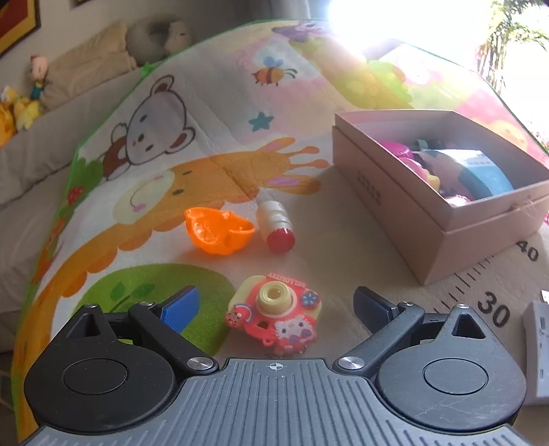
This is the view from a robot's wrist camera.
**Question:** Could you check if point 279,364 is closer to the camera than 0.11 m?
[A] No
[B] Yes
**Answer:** [B]

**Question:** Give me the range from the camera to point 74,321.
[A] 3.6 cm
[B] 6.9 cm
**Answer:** [B]

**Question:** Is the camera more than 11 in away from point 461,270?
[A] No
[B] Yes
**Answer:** [A]

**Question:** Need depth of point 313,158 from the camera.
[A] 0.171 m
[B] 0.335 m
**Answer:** [B]

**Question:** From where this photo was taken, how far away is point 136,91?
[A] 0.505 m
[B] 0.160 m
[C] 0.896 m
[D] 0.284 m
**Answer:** [A]

